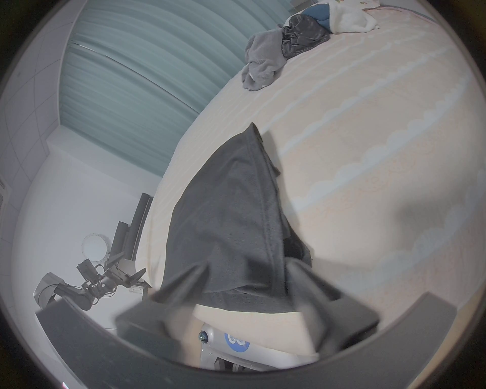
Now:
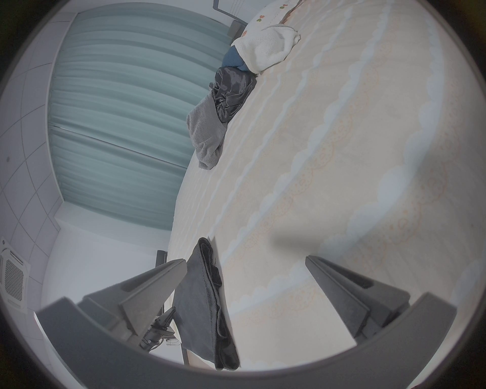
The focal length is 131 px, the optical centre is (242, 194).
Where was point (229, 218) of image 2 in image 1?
[305, 108]
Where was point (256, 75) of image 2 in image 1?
[331, 33]
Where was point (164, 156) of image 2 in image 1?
[180, 94]
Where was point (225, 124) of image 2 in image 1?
[285, 59]
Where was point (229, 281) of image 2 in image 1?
[307, 162]
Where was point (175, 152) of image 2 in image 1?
[193, 93]
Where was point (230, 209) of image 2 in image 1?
[305, 102]
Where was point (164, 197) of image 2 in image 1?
[165, 138]
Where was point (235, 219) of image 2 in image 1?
[317, 106]
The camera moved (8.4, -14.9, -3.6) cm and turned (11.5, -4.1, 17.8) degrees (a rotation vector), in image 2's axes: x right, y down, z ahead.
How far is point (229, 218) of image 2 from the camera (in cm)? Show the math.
Match in image 1: (305, 108)
Lens distortion: too large to triangulate
Estimated depth ≈ 20.8 cm
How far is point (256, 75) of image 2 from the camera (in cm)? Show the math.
Match in image 1: (331, 33)
Lens distortion: too large to triangulate
Estimated depth ≈ 27.8 cm
